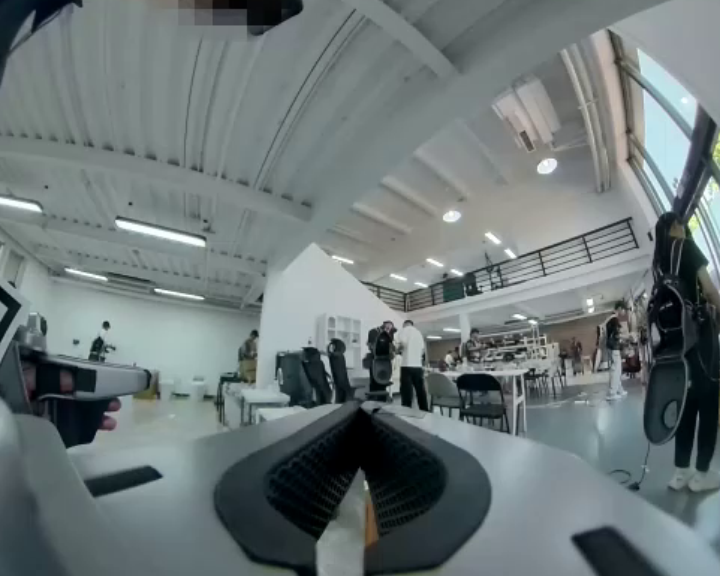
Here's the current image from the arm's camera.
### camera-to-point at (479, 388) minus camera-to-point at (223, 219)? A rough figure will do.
about -0.7m

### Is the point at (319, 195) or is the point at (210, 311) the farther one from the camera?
the point at (210, 311)

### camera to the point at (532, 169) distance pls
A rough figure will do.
about 5.1m

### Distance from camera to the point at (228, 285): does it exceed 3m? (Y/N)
Y

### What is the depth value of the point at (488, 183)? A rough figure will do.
about 6.0m

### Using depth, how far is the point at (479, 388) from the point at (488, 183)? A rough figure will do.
about 6.5m

